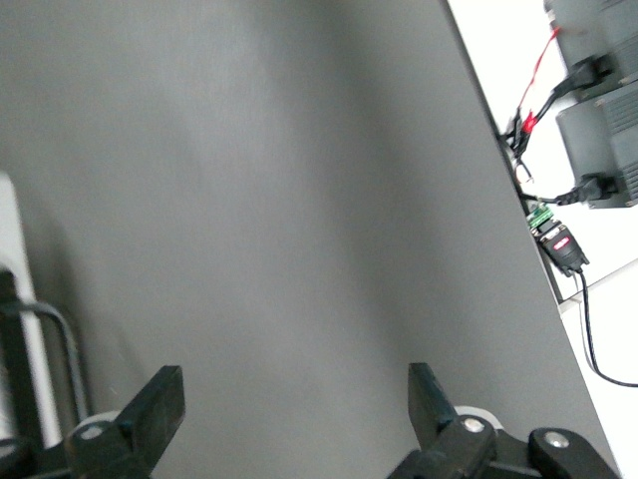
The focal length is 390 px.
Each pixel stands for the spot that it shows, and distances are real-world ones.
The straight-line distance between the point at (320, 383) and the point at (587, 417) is 34.7 cm.
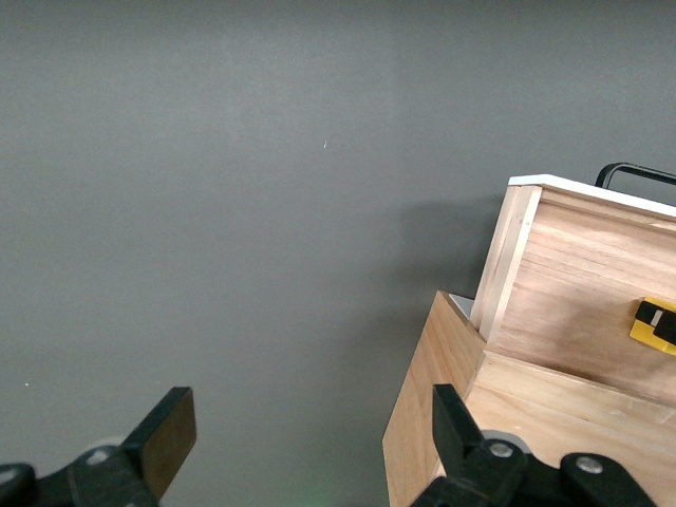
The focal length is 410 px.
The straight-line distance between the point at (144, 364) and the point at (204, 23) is 48.8 cm.
